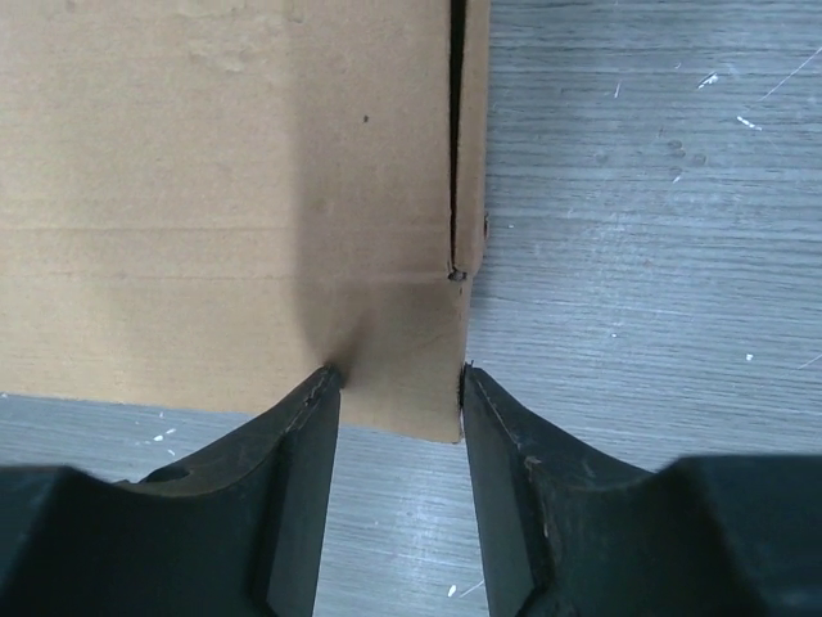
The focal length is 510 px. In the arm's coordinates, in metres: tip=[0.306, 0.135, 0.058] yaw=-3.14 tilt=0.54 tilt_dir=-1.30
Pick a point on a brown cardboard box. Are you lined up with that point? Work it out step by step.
Brown cardboard box: at (240, 208)
Where the gripper would land: (396, 374)
Gap right in the image ≈ -0.043 m
Gap up in the image ≈ 0.047 m
Image right, in the arm's axes = (cos(yaw), sin(yaw)) = (cos(-3.14), sin(-3.14)) = (-1.000, -0.002)
Image up, in the arm's axes = (-sin(yaw), cos(yaw)) = (0.002, -1.000)
Move = gap right × image right + gap up × image up = -0.043 × (-1.000, -0.002) + 0.047 × (0.002, -1.000) = (0.043, -0.047) m
Target = tip + move = (0.306, 0.135) + (0.043, -0.047) = (0.349, 0.088) m
Length of the move = √(0.043² + (-0.047)²) = 0.064 m
Lined up (within 0.02 m)? 0.064 ≥ 0.02, so no
